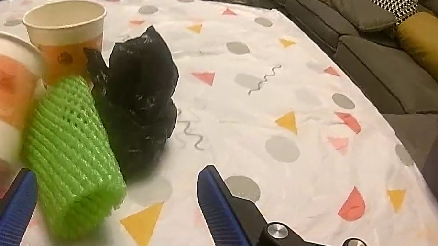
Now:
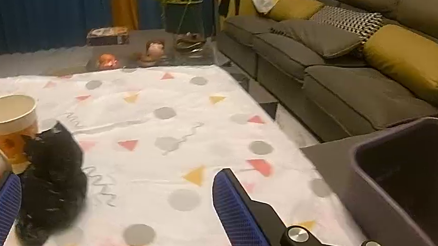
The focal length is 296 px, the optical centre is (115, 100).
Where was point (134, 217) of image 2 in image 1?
[231, 166]
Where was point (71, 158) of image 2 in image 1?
[165, 79]
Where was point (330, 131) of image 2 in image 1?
hidden
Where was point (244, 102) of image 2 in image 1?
[314, 51]
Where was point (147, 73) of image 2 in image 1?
[206, 6]
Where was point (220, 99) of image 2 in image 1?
[291, 43]
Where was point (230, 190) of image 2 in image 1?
on the gripper
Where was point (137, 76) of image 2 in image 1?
[196, 7]
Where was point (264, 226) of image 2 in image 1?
on the gripper
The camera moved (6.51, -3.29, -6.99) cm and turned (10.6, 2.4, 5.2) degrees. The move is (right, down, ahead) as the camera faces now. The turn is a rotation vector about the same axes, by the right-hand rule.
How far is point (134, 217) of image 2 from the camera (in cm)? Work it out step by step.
Match in image 1: (231, 166)
Lens distortion: too large to triangulate
Estimated depth: about 26.4 cm
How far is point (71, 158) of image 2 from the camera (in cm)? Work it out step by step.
Match in image 1: (165, 79)
Lens distortion: small
Corrected for the turn = (165, 79) rotated by (-10.6, -2.4, -5.2) degrees = (153, 130)
Shift in x = 153 - 71 = 82 px
Pixels from centre = 153 - 115 = 38 px
Depth = (focal length * move right - pixels from centre * move ahead) / shift = (296 * 6.51 - 38 * (-6.99)) / 82 = (1926.96 - (-265.62)) / 82 = 2192.58 / 82 = 26.7 cm
